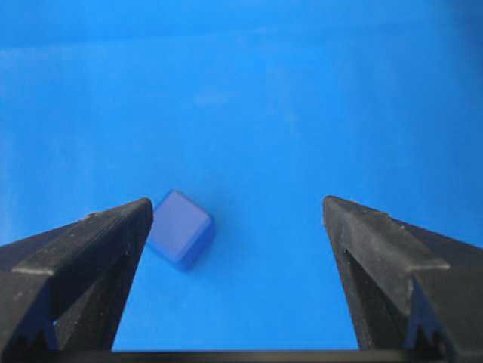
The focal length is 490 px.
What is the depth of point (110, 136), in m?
0.400
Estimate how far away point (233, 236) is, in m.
0.374
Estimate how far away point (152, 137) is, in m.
0.401
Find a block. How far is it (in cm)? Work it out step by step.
Location: (182, 232)
Opposite edges: (161, 254), (197, 205)
Apparent size = sqrt((197 - 161)^2 + (254 - 205)^2) = 61 px
Physical size: about 4.2 cm
Distance = focal length * physical size / apparent size = 490 * 4.2 / 61 = 33.7 cm
